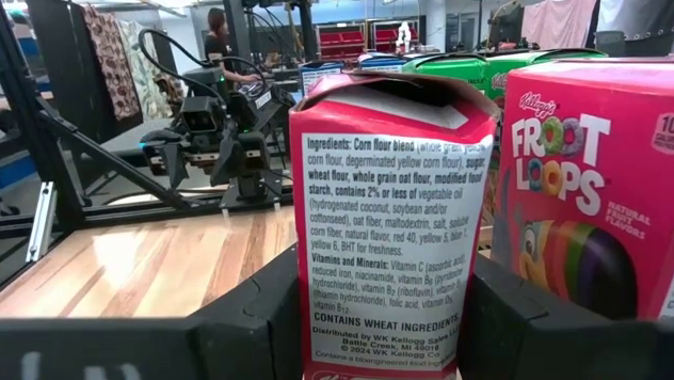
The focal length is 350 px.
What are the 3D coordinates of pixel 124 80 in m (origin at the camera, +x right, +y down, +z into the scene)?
(-2.110, -1.083, 3.457)

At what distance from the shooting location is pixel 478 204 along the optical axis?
0.220 ft

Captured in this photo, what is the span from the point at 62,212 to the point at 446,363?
0.840 meters

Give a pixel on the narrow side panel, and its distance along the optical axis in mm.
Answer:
[386,266], 70 mm

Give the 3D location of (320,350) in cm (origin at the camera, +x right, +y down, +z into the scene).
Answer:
(-0.4, 3.7, 8.1)

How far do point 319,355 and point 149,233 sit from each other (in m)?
0.725

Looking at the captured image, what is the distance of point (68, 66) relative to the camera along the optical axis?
8.636ft

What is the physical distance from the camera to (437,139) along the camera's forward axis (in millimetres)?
62

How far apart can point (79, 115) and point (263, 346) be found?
132.59 inches

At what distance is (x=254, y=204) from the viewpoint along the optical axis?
0.744 m

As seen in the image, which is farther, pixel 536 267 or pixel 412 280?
pixel 536 267

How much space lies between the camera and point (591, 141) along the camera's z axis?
89 millimetres

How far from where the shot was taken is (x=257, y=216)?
0.750m

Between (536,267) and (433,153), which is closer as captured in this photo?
(433,153)

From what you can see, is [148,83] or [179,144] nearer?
[179,144]

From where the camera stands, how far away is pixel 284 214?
2.454ft

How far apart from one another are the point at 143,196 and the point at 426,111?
902 millimetres

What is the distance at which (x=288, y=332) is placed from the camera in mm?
75
